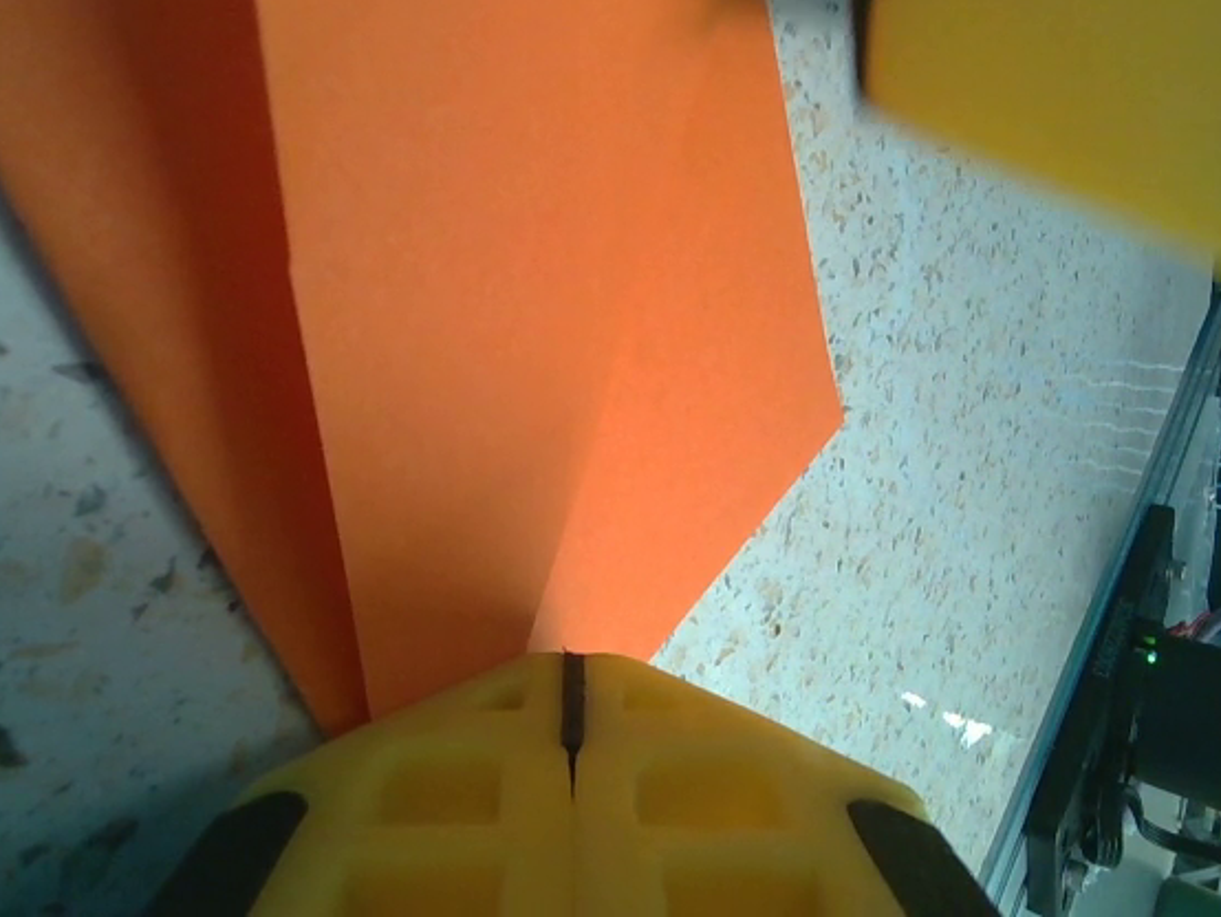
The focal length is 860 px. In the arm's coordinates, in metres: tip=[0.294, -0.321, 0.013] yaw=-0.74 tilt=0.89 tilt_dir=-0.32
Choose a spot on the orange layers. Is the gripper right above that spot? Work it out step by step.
Orange layers: at (496, 256)
Spot straight below the gripper: (540, 686)
Gap right in the image ≈ -0.007 m
Gap up in the image ≈ 0.048 m
Image right, in the arm's axes = (cos(yaw), sin(yaw)) = (cos(-0.74), sin(-0.74)) = (0.738, -0.674)
Image up, in the arm's axes = (-sin(yaw), cos(yaw)) = (0.674, 0.738)
Move = gap right × image right + gap up × image up = -0.007 × (0.738, -0.674) + 0.048 × (0.674, 0.738) = (0.027, 0.040) m
New position = tip + move = (0.294, -0.321) + (0.027, 0.040) = (0.321, -0.281) m
Distance to move = √(0.027² + 0.040²) = 0.048 m
Lined up (within 0.02 m)? 0.048 ≥ 0.02, so no
